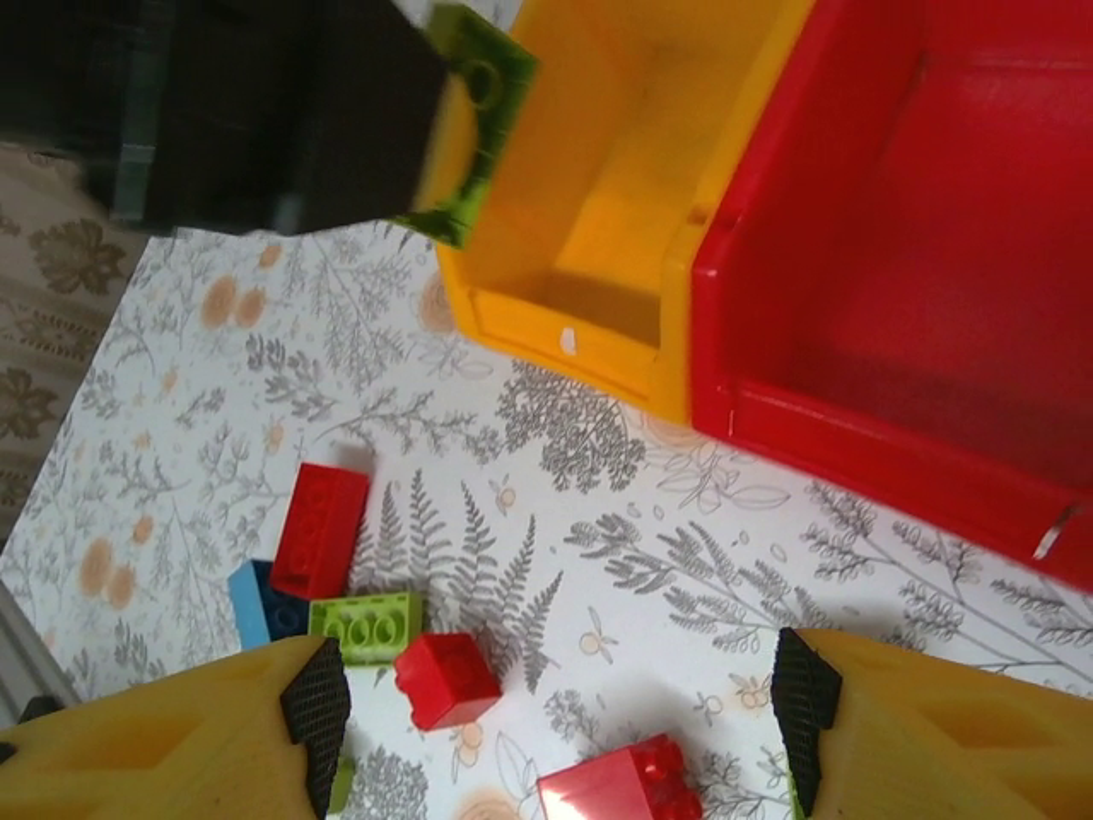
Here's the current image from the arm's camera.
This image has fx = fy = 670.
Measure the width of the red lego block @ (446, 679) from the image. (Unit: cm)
Probably around 3.4 cm.
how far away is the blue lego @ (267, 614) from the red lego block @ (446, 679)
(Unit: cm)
Around 11.5 cm.
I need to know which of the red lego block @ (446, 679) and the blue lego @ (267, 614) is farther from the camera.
The blue lego lies farther out.
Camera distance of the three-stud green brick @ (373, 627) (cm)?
Looks like 30.6 cm.
